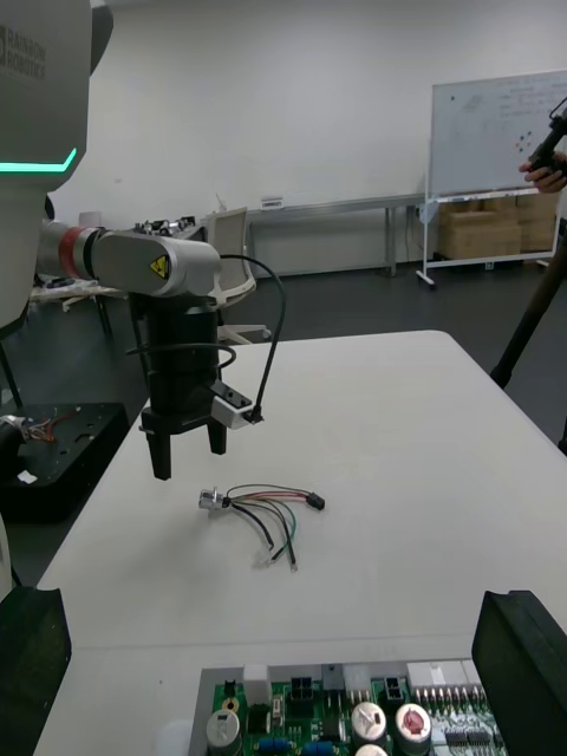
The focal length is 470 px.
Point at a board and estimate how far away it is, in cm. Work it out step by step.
Position in the image: (487, 135)
Opposite edges: (492, 79), (504, 187)
Size in the image = √((504 − 492)² + (187 − 79)²) = 109 px
True size ≈ 86.7 cm
Distance from the camera = focal length × true size ÷ size in the image = 470 × 86.7 ÷ 109 = 373.8 cm
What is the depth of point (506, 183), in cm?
409.7
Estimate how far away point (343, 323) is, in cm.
354.5
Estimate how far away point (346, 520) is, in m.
0.598
